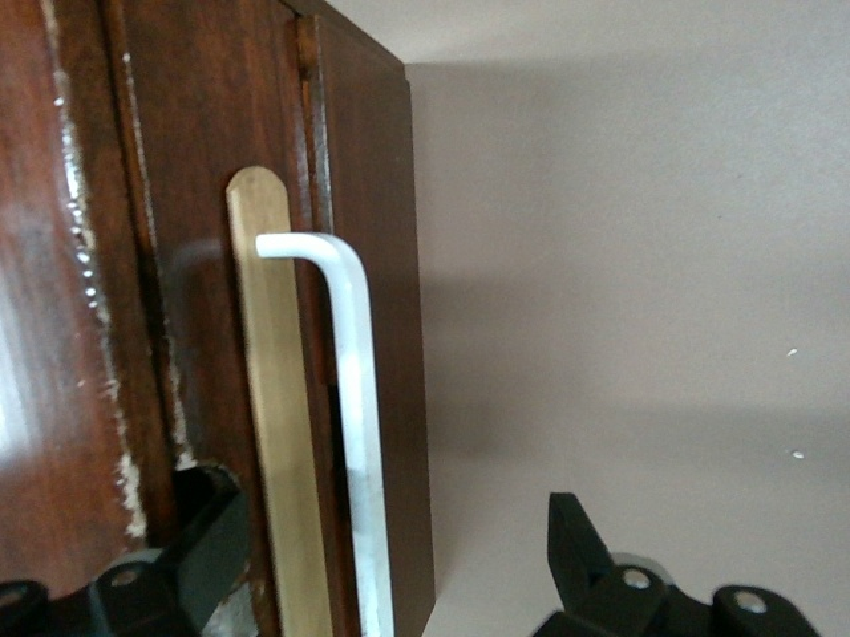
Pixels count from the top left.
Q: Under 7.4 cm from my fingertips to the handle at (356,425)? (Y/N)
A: Y
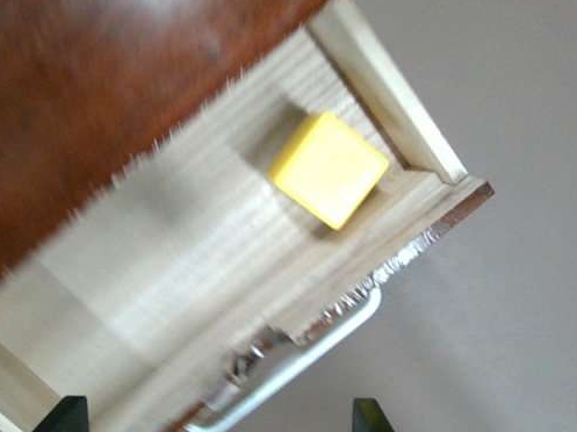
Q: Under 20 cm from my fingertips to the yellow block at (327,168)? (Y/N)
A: Y
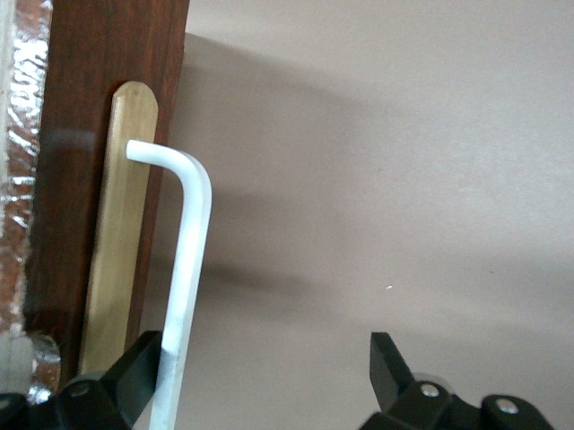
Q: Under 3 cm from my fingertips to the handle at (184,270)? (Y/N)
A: N
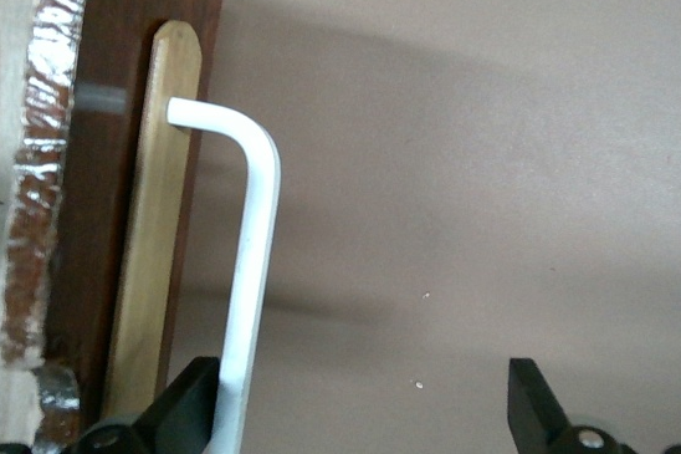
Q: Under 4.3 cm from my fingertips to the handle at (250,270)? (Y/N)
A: N
